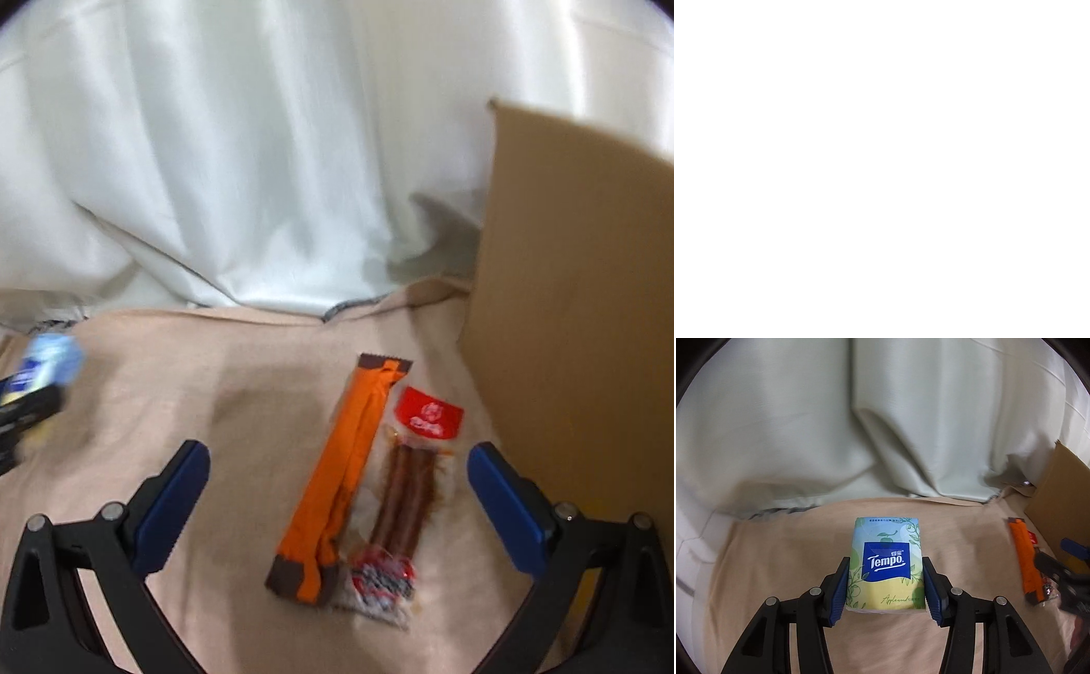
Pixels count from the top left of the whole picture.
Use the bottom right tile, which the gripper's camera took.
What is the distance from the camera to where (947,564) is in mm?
154

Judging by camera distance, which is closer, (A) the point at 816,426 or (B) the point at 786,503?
(A) the point at 816,426

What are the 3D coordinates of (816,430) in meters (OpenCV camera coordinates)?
(-0.080, -0.101, 0.150)

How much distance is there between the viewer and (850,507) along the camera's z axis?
215mm

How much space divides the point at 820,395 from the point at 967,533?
234 mm

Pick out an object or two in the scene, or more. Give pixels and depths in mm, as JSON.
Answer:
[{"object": "curtain", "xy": [857, 428], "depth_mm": 179}, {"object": "tissue pack", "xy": [886, 565], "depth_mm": 101}, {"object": "cloth", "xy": [780, 557], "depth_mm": 157}]

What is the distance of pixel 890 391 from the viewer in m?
0.13

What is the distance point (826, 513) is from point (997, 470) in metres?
0.35

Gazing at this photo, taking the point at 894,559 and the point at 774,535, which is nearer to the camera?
the point at 894,559

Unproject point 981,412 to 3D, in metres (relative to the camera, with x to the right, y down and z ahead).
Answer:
(0.164, -0.182, 0.192)

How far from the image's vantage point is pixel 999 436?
0.730 ft

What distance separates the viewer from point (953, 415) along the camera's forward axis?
0.19 m

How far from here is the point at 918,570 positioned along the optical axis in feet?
0.33

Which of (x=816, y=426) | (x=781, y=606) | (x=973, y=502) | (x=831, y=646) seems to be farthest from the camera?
(x=973, y=502)

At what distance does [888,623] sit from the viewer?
116 mm

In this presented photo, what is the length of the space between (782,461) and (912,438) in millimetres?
167

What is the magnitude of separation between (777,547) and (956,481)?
0.962ft

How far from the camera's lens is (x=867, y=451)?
0.699 feet
